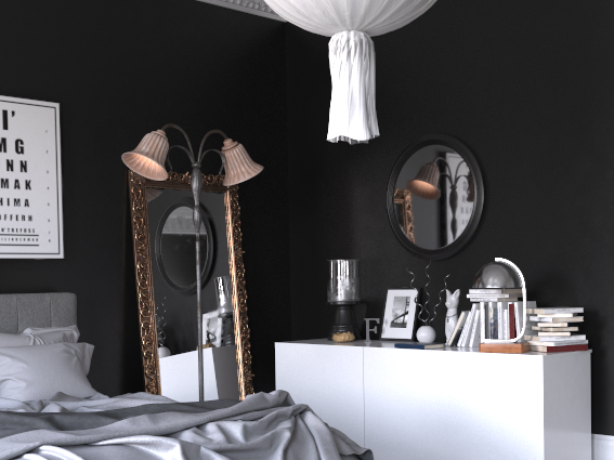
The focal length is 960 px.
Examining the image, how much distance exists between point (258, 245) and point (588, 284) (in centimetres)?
290

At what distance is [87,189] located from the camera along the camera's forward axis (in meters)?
6.91

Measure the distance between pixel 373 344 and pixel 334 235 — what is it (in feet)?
4.16

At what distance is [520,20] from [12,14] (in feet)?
11.0

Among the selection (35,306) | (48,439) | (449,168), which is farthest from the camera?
(449,168)

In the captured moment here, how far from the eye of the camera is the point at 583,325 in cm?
610

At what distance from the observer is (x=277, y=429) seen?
447 cm

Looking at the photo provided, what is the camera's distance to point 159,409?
4797mm

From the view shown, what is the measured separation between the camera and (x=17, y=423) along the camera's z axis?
13.8 ft

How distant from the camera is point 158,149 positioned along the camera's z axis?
6408 millimetres

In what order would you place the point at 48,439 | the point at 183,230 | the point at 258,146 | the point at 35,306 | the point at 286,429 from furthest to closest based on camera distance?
1. the point at 258,146
2. the point at 183,230
3. the point at 35,306
4. the point at 286,429
5. the point at 48,439

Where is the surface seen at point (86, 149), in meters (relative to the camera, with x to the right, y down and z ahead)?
(-1.53, -0.55, 6.92)

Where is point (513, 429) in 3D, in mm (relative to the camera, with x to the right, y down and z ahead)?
(1255, 1209, 5692)

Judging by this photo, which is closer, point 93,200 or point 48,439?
point 48,439

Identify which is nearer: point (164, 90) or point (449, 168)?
point (449, 168)

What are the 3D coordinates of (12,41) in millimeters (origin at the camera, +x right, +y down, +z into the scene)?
(-1921, -1225, 6602)

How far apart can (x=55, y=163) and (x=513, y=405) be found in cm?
345

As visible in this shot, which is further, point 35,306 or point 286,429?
point 35,306

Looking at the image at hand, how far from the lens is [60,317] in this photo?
21.4 ft

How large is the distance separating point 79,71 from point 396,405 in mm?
3186

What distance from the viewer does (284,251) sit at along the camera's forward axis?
8.14 m

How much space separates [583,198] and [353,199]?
2.07 m

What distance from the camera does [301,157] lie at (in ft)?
26.6
